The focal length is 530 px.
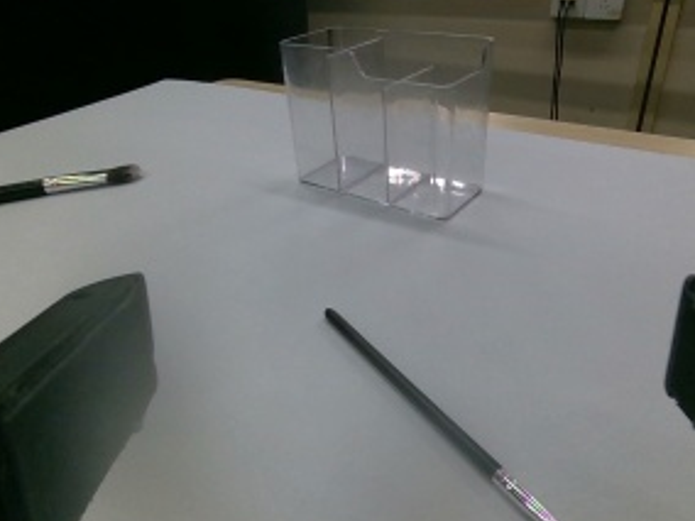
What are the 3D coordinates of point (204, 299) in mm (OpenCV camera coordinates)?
(-75, 21, 282)

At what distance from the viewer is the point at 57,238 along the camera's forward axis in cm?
35.1

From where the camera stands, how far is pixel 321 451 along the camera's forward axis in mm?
196

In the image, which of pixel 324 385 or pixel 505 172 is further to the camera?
pixel 505 172

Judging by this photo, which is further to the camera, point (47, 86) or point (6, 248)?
point (47, 86)

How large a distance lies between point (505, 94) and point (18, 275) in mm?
1459

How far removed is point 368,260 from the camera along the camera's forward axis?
30.2cm

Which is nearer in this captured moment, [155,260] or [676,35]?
[155,260]

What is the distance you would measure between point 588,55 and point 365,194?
4.183 ft

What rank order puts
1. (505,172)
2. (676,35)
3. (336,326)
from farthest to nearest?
(676,35), (505,172), (336,326)

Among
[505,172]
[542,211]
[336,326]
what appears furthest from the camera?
[505,172]

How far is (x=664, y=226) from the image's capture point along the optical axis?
30.6 cm

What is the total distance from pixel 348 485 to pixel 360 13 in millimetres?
1680

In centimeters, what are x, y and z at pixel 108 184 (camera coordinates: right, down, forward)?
(-18.7, -5.9, 42.0)

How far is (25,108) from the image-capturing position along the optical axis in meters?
0.87

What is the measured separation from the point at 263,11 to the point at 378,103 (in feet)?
3.60

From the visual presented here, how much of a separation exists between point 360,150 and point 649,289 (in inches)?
7.31

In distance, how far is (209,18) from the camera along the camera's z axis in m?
1.14

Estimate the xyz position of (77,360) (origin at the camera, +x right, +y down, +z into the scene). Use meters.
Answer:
(-0.034, 0.012, 0.067)

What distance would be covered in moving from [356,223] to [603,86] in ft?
4.32

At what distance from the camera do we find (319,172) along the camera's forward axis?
379 mm

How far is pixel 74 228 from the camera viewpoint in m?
0.36

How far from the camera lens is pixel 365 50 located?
35.0cm
